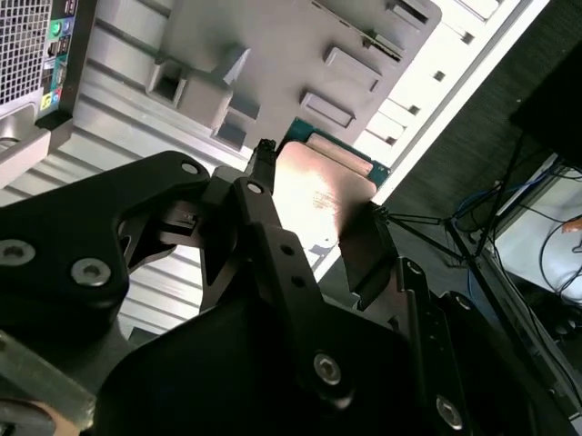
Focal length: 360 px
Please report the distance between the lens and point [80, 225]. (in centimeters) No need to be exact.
Maybe 7 centimeters.

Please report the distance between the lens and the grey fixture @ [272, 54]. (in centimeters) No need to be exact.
Maybe 34 centimeters.

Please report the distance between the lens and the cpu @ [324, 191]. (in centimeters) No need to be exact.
Maybe 14 centimeters.

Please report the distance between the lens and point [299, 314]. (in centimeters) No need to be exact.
Maybe 7 centimeters.

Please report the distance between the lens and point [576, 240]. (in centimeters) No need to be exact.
Maybe 134 centimeters.

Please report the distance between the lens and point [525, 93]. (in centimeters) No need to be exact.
Maybe 116 centimeters.

